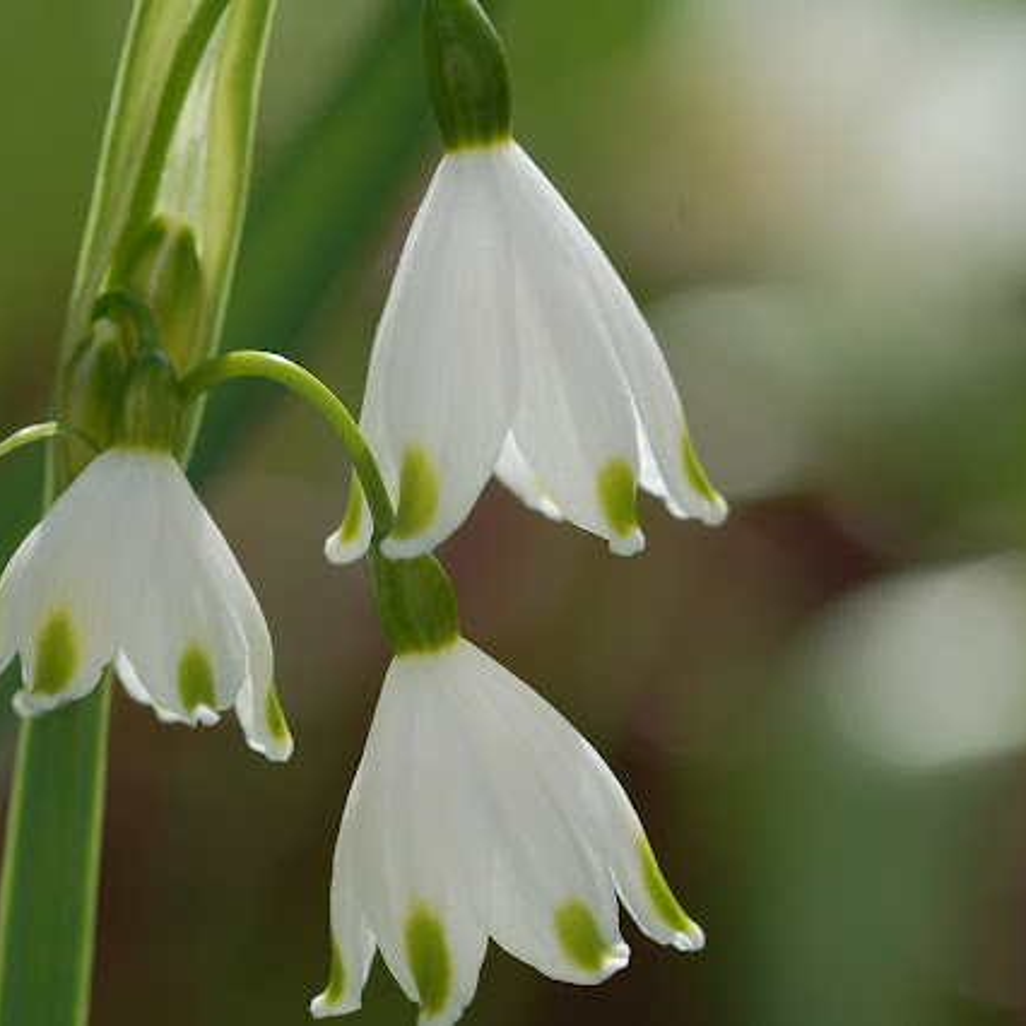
The flower petal at (x=446, y=357): how long?
Answer: 1.7 centimetres
I'd like the real length of the bell-shaped white flower at (x=519, y=369), please.
Answer: 1.9 centimetres
Distance, the green flower stem at (x=316, y=401) to the flower petal at (x=446, y=357)?
Answer: 0.8 centimetres
